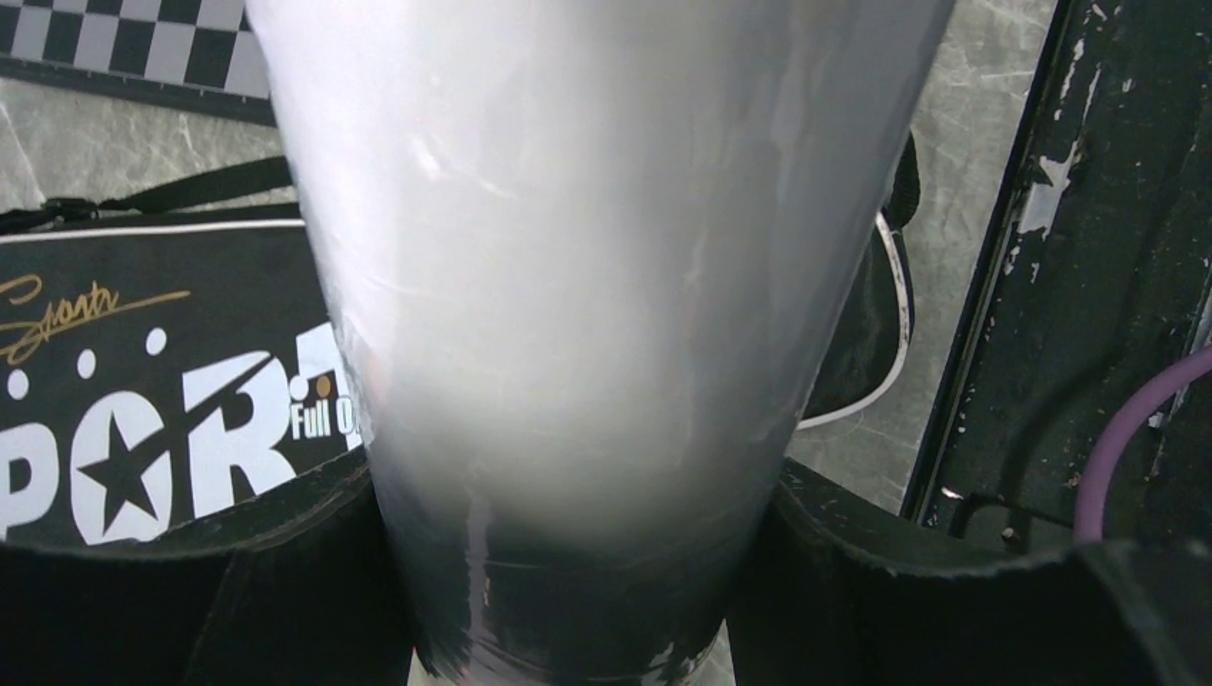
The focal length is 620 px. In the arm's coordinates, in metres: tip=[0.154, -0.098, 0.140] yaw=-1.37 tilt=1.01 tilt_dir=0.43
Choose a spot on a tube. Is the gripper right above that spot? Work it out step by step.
Tube: at (590, 170)
Going straight down, the gripper lands at: (692, 412)
Offset right in the picture: about 0.039 m (measured in the arm's xy plane; from this camera angle, the point appears left of the landing spot)
Offset up in the picture: about 0.023 m
Picture right, in the arm's axes = (cos(yaw), sin(yaw)) = (cos(-1.37), sin(-1.37)) = (0.199, -0.980)
Picture up, in the arm's axes = (-sin(yaw), cos(yaw)) = (0.980, 0.199)
Move = offset right * picture right + offset up * picture up = 0.039 * (0.199, -0.980) + 0.023 * (0.980, 0.199) = (0.030, -0.034) m
Goal = tip + move = (0.154, -0.098) + (0.030, -0.034) = (0.184, -0.132) m
Distance to move = sqrt(0.030^2 + (-0.034)^2) = 0.045 m
Lined up (within 0.02 m)? 0.045 >= 0.02, so no
